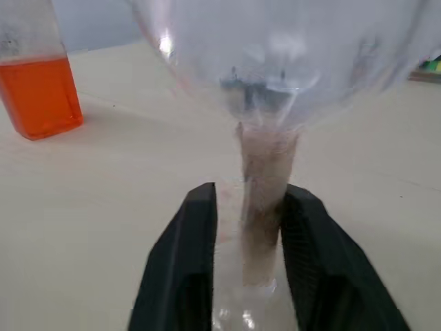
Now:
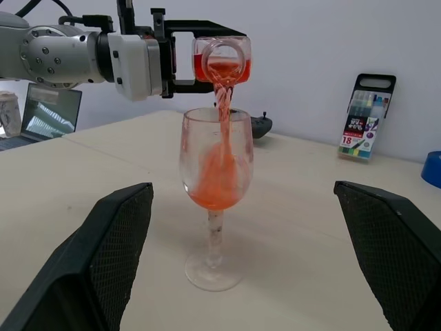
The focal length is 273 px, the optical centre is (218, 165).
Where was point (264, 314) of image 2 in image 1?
out of view
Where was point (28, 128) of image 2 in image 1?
out of view
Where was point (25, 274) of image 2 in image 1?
out of view
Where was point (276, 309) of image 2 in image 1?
out of view
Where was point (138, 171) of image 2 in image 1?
[110, 104]
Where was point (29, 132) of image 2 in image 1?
out of view
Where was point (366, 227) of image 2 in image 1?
on the gripper
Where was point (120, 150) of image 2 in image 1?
[87, 80]
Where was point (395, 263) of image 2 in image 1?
on the gripper
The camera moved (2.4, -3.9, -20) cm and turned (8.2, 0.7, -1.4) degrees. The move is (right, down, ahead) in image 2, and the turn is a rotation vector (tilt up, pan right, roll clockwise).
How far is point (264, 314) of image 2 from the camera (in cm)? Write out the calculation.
Match in image 1: out of view, so can't triangulate
Depth by eye: about 25.1 cm
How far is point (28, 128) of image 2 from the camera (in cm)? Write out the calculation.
Match in image 1: out of view, so can't triangulate
Depth by eye: about 107.8 cm
